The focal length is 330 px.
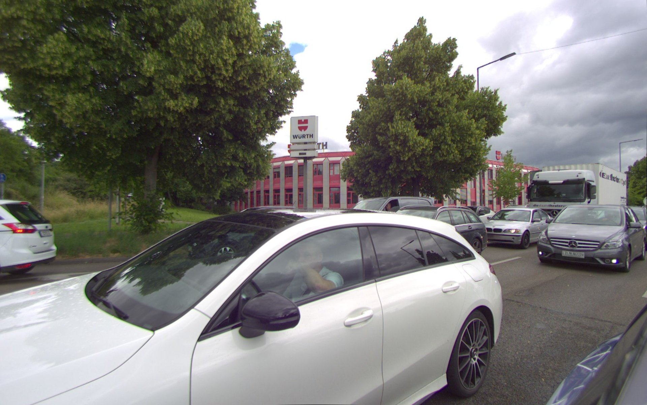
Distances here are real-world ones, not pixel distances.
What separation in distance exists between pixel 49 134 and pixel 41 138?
0.29 meters

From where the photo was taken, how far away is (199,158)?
1134 centimetres

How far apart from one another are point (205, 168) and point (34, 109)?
538cm

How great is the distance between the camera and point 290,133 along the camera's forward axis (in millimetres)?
27355

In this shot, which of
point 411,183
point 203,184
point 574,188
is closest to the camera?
point 203,184

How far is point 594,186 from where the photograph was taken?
15641mm

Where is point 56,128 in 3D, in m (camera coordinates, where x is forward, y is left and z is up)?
(10.53, 8.26, 2.12)

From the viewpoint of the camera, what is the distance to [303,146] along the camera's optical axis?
1064 inches

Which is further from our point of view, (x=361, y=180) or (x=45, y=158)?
(x=361, y=180)

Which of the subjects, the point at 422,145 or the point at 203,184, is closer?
the point at 203,184

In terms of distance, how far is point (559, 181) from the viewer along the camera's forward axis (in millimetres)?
16419

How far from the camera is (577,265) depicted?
316 inches

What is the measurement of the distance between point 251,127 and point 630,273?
10.6 m

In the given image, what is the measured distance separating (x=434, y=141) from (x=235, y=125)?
34.1ft

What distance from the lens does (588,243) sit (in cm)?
763

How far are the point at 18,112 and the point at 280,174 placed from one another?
32823mm

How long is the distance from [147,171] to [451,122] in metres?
14.4

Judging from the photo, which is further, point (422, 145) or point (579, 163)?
point (579, 163)

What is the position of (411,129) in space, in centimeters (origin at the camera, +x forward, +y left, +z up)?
(1619, -448, 323)

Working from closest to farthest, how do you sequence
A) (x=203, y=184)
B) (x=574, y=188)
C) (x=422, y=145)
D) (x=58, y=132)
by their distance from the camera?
1. (x=58, y=132)
2. (x=203, y=184)
3. (x=422, y=145)
4. (x=574, y=188)

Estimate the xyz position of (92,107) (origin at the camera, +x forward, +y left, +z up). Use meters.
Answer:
(9.25, 6.27, 2.43)

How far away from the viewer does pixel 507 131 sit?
1899cm

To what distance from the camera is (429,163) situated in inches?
676
